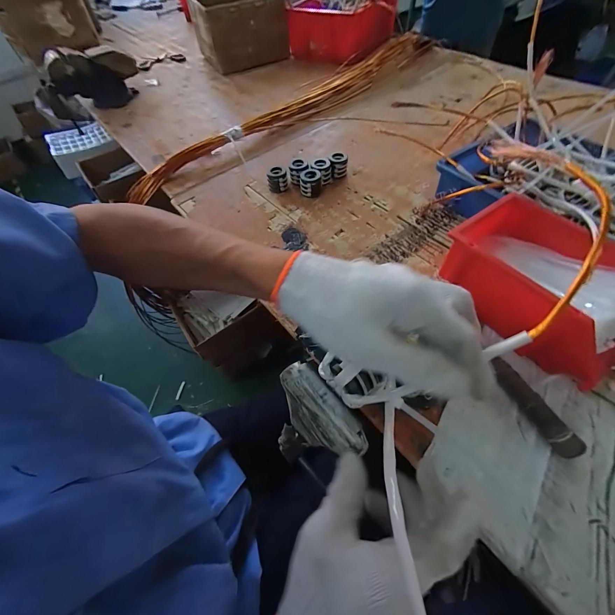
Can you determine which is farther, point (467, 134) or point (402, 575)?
point (467, 134)

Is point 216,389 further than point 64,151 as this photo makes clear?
No

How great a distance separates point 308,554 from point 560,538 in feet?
0.956

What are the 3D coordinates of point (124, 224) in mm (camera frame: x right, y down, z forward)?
(-169, -77, 255)

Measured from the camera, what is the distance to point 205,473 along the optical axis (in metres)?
0.416

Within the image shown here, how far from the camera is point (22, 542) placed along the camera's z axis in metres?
0.161

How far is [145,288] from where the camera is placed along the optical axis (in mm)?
1037

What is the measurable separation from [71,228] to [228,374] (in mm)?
1107

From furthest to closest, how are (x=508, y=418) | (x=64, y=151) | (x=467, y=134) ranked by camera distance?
1. (x=64, y=151)
2. (x=467, y=134)
3. (x=508, y=418)

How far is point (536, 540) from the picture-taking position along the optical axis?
29.5cm

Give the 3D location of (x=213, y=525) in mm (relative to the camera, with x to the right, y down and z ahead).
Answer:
(-112, 260, 329)

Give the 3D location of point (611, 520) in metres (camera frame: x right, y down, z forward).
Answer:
(0.335, 0.234, 0.304)

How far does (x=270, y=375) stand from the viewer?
1.286m

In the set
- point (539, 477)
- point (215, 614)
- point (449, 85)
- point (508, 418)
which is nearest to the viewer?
point (215, 614)

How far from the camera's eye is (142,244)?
9.76 inches

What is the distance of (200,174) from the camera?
74.5cm

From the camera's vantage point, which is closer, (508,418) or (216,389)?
(508,418)

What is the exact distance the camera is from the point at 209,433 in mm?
477

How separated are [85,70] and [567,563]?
1.654 meters

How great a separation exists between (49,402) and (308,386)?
0.218 m

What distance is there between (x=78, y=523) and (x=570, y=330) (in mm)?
511

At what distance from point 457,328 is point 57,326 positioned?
38.6 centimetres

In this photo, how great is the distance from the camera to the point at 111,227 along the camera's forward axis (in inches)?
10.16
